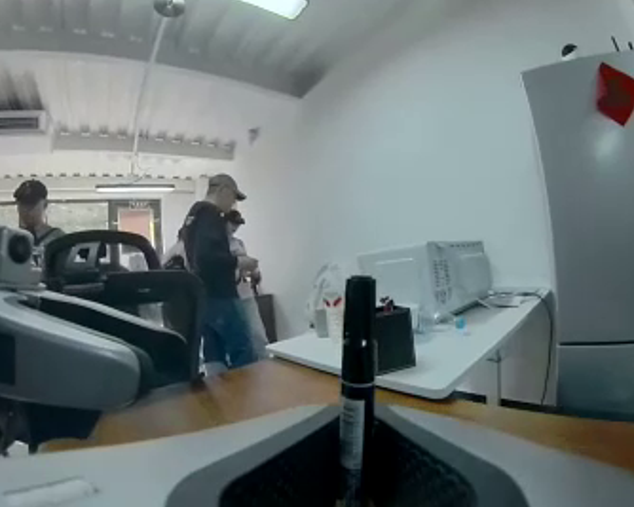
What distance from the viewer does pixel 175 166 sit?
435.0 centimetres

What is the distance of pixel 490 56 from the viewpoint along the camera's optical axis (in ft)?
3.902

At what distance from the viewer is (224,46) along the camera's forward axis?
6.821 ft

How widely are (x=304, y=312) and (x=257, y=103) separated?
7.495 feet

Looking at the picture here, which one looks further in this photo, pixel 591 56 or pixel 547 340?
pixel 547 340

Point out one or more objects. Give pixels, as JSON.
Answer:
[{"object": "black marker", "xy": [359, 394]}]

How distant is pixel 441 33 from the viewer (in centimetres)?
141.1

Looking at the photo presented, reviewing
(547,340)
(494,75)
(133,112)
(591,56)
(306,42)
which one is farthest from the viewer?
(133,112)

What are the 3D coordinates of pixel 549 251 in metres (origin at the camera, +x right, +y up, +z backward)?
(1.032, 0.019, -1.037)

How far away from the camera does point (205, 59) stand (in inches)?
84.10

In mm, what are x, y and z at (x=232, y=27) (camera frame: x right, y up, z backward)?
(-684, 1711, -1879)

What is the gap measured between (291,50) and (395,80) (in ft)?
3.475

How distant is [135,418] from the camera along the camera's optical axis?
445mm

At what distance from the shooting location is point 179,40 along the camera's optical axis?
6.334 ft

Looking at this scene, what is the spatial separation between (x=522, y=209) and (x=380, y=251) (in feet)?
2.691

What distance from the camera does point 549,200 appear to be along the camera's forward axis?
0.631m

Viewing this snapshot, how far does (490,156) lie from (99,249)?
62.42 inches

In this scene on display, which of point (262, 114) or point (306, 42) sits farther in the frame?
point (262, 114)
